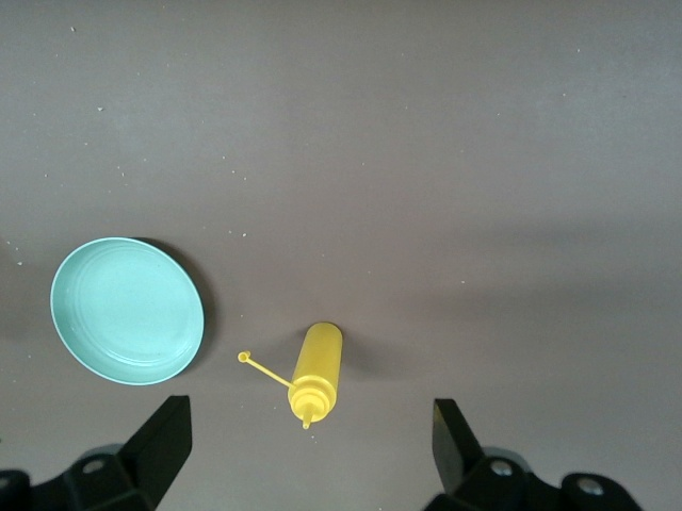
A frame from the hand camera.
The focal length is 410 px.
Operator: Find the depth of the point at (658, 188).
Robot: Its depth is about 46.6 centimeters.
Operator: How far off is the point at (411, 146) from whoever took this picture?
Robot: 47.2 centimeters.
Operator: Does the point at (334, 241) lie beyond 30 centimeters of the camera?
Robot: Yes.
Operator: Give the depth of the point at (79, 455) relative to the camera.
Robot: Around 60.5 centimeters.
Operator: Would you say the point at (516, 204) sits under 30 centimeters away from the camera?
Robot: No.
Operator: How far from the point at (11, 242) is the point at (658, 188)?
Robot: I'd say 79.7 centimeters.
